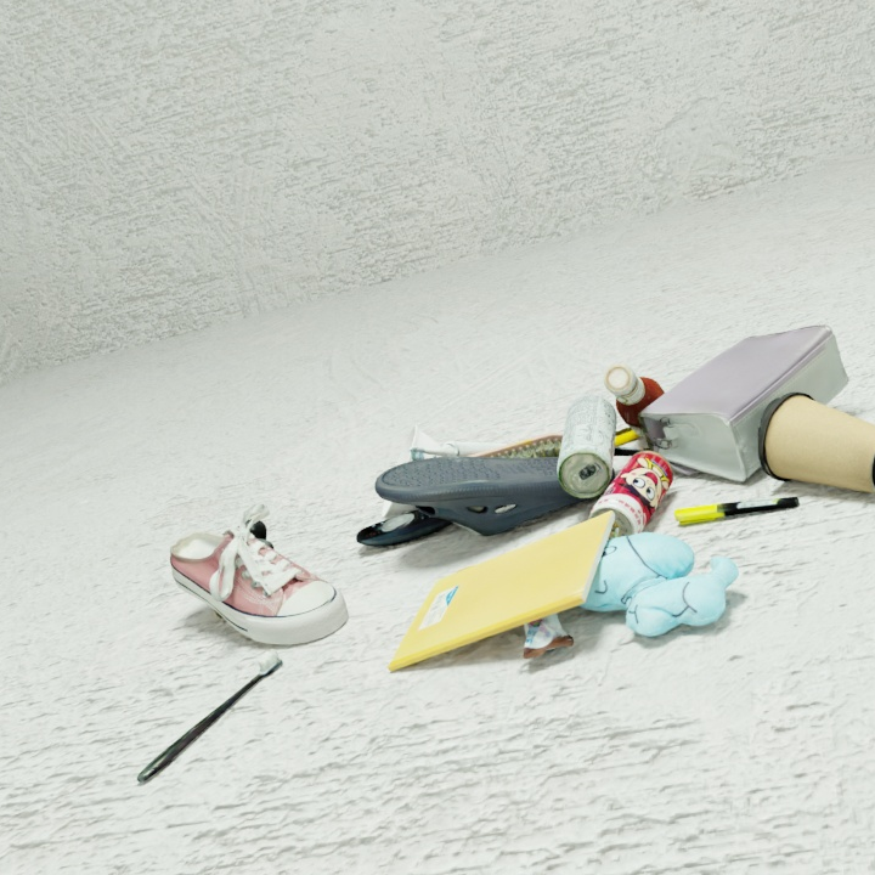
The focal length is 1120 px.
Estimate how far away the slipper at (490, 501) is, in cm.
122.5
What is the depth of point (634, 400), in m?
1.256
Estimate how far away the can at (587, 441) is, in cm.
121.1
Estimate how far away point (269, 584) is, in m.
1.109
